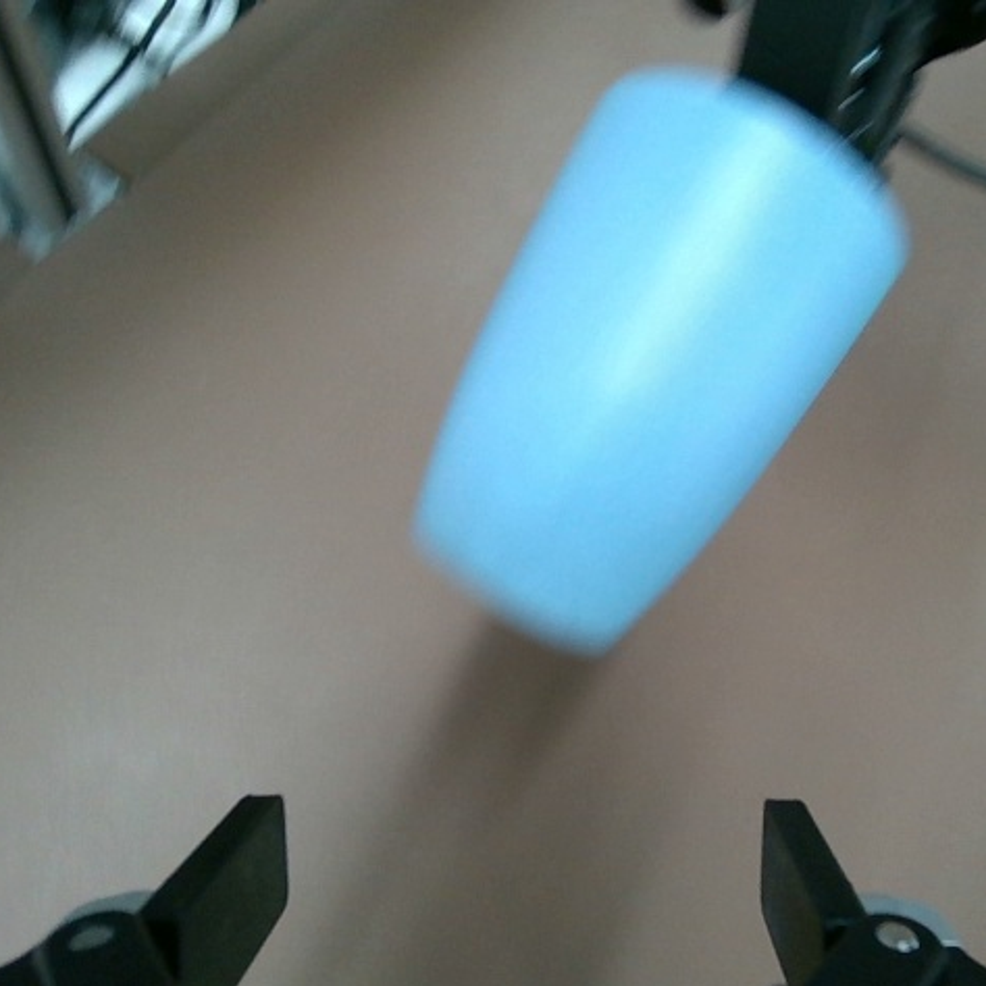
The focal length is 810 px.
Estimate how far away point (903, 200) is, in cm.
74.4
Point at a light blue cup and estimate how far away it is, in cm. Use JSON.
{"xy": [712, 250], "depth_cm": 19.4}
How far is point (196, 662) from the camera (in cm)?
45.4
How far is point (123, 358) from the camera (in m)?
0.49
